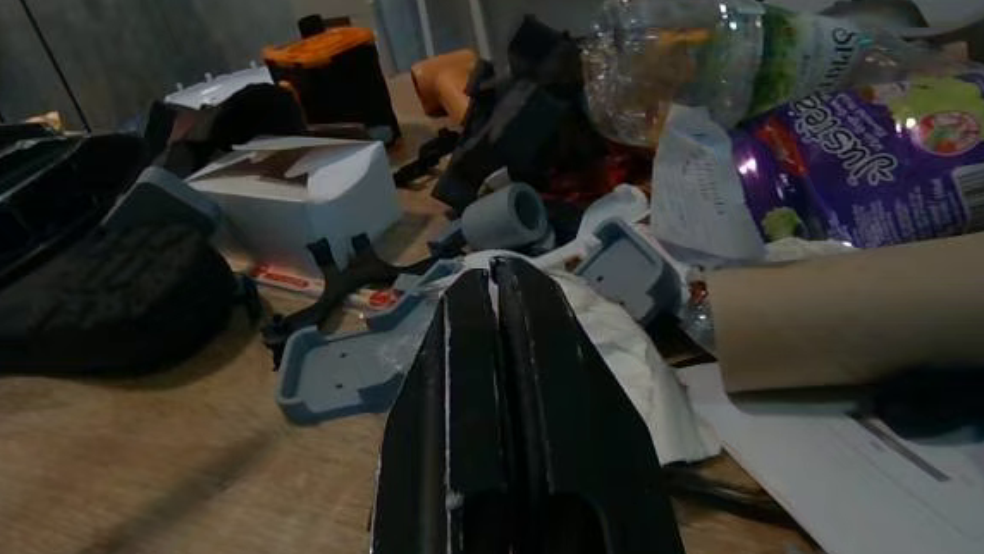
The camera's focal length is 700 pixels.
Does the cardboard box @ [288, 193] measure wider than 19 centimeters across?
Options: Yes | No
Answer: No
